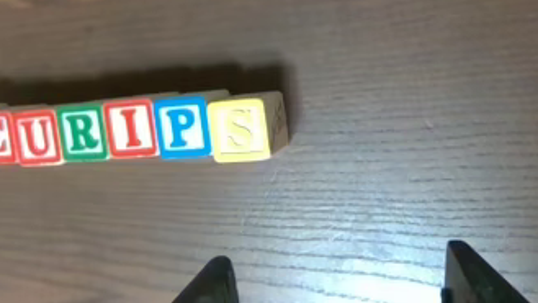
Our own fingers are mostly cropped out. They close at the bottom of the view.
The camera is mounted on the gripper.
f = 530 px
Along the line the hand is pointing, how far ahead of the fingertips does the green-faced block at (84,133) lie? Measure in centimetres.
approx. 17.7 centimetres
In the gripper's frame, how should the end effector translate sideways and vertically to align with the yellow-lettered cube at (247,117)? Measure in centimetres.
3.8 centimetres to the left and 4.4 centimetres down
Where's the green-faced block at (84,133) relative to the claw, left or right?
left
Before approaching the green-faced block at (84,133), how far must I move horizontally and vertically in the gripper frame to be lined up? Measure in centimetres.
12.9 centimetres to the left and 6.4 centimetres down
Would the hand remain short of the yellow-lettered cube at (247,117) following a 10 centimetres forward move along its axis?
yes
